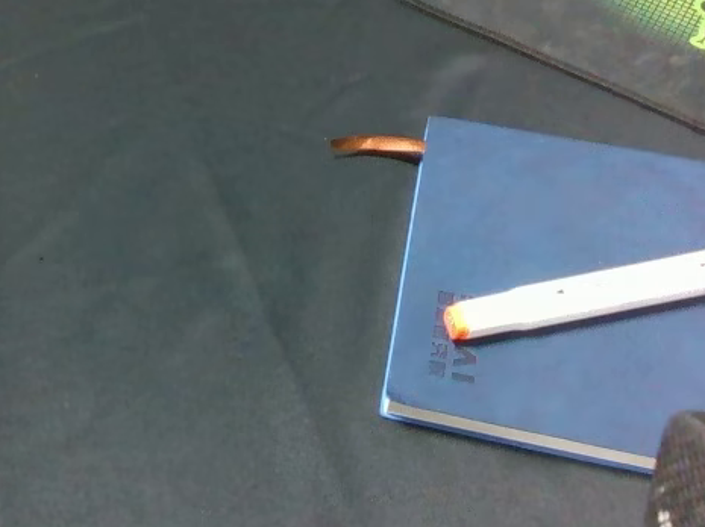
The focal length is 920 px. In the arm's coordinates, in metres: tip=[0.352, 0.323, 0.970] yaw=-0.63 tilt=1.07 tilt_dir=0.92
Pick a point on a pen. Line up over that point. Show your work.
Pen: at (581, 297)
Spot straight below the gripper: below the picture
Offset right in the picture ~ 0.141 m
Offset up in the picture ~ 0.166 m
Picture right, in the arm's axes = (cos(yaw), sin(yaw)) = (cos(-0.63), sin(-0.63)) = (0.808, -0.589)
Picture up, in the arm's axes = (-sin(yaw), cos(yaw)) = (0.589, 0.808)
Move = offset right * picture right + offset up * picture up = 0.141 * (0.808, -0.589) + 0.166 * (0.589, 0.808) = (0.212, 0.051) m
Target = tip + move = (0.352, 0.323) + (0.212, 0.051) = (0.564, 0.374) m
Distance to move = sqrt(0.212**2 + 0.051**2) = 0.218 m
Lined up before the move (within 0.02 m)? 0.218 >= 0.02, so no
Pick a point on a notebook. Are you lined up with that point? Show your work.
Notebook: at (558, 203)
Spot straight below the gripper: below the picture
Offset right in the picture ~ 0.147 m
Offset up in the picture ~ 0.221 m
Picture right, in the arm's axes = (cos(yaw), sin(yaw)) = (cos(-0.63), sin(-0.63)) = (0.808, -0.589)
Picture up, in the arm's axes = (-sin(yaw), cos(yaw)) = (0.589, 0.808)
Move = offset right * picture right + offset up * picture up = 0.147 * (0.808, -0.589) + 0.221 * (0.589, 0.808) = (0.249, 0.092) m
Target = tip + move = (0.352, 0.323) + (0.249, 0.092) = (0.601, 0.415) m
Distance to move = sqrt(0.249**2 + 0.092**2) = 0.265 m
Lined up (within 0.02 m)? 0.265 >= 0.02, so no
